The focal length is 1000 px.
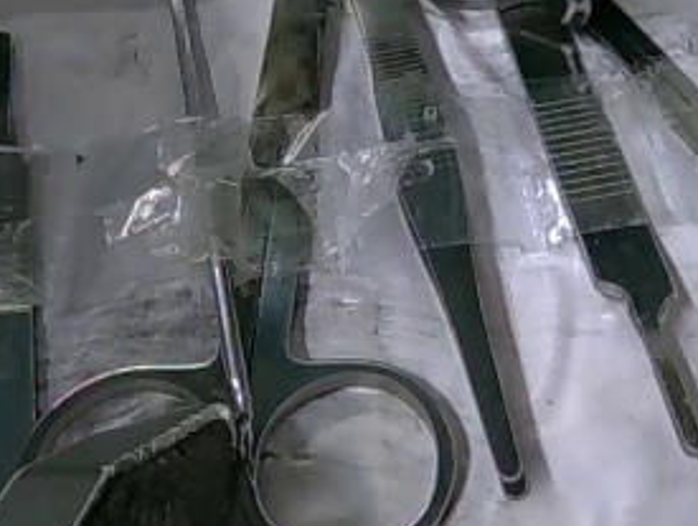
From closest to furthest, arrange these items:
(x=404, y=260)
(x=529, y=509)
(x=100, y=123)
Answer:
(x=529, y=509) → (x=404, y=260) → (x=100, y=123)

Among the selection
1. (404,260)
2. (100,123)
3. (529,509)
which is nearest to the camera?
(529,509)

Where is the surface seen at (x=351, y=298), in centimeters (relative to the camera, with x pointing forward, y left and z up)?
(11.8, 0.0, -0.4)

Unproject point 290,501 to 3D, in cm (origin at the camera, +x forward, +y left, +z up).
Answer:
(10.0, 0.6, -2.4)

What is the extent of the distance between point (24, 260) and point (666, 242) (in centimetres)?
7.8

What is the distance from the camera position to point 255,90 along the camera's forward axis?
149mm

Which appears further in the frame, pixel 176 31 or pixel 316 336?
pixel 176 31

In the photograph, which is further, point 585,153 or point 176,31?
point 176,31

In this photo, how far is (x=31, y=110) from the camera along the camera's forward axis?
15.5 centimetres

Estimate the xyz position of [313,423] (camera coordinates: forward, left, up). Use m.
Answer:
(0.107, 0.004, -0.017)

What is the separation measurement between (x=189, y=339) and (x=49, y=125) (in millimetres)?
51

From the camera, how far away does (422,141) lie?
0.132 metres

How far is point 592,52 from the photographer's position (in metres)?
0.147

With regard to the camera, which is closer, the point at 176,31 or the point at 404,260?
the point at 404,260

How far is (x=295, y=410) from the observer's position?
10.8cm

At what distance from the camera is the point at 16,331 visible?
0.120 m

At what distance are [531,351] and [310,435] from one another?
0.026m

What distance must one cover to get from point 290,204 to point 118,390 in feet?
0.107

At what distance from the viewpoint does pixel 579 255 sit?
118mm

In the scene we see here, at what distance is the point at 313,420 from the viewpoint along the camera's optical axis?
107mm

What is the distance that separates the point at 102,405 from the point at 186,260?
0.022 meters

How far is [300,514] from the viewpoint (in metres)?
0.099
